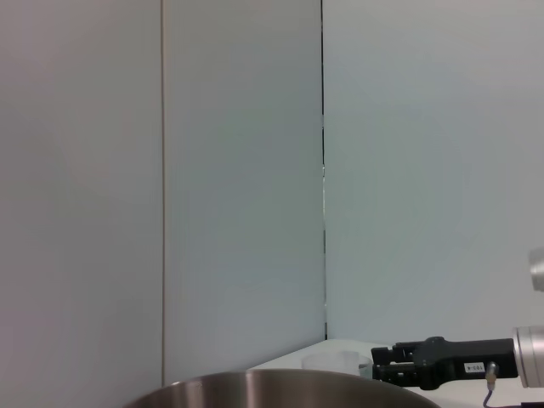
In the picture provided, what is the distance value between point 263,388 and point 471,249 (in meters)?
0.52

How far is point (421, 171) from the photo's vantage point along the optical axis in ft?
2.86

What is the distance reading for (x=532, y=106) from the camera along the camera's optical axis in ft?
2.56

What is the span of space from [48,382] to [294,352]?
439mm

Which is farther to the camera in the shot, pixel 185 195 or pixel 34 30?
pixel 185 195

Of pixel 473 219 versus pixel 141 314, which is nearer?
pixel 141 314

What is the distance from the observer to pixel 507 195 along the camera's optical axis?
0.80 meters

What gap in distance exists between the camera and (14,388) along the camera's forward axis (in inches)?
19.36

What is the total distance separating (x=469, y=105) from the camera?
83.2 centimetres

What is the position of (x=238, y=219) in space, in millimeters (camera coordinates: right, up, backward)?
(-42, -20, -771)

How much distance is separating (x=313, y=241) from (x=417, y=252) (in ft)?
0.60

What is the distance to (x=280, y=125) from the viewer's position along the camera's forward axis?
2.858ft

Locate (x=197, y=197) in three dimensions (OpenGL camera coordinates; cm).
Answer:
(-9.3, 1.2, -70.0)

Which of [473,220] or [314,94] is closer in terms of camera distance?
[473,220]

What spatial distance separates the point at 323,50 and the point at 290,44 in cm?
11.2

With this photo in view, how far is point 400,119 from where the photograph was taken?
89.7 centimetres

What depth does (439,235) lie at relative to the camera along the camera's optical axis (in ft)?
2.79

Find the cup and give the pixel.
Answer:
[329, 362]
